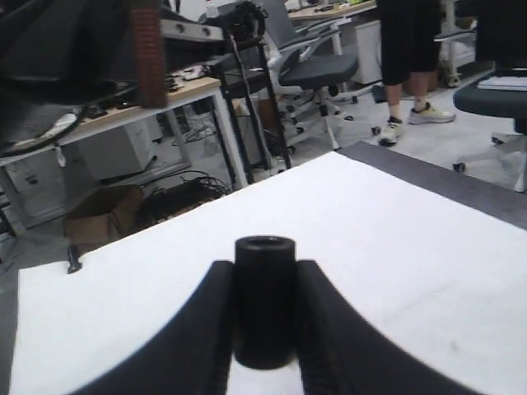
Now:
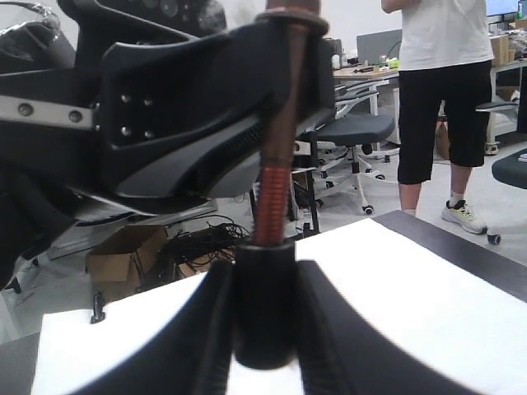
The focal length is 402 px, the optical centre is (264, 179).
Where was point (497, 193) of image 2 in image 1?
[461, 123]
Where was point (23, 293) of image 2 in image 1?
[4, 263]
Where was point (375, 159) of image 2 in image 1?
[343, 101]
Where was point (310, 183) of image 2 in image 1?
[280, 130]
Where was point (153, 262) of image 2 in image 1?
[131, 221]
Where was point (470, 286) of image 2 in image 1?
[427, 201]
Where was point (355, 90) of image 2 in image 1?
[316, 30]
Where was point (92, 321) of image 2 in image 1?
[69, 271]
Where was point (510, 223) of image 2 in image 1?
[473, 151]
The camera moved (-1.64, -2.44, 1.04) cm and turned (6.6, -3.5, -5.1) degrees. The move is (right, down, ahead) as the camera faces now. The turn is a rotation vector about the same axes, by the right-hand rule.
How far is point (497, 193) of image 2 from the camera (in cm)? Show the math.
In image 1: (461, 123)
Lens distortion: small
With the camera's turn undone = (461, 123) rotated by (-6.6, 3.5, 5.1) degrees = (493, 188)
Shift in y = 188 - 193 = -5 px, too small to triangulate
Depth ~ 236.5 cm
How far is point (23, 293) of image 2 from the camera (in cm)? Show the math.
In image 1: (4, 263)
Lens distortion: small
With the camera's turn undone = (4, 263) rotated by (-6.6, 3.5, 5.1) degrees = (23, 286)
Shift in y = 286 - 293 = -7 px, too small to triangulate
Depth ~ 222.3 cm
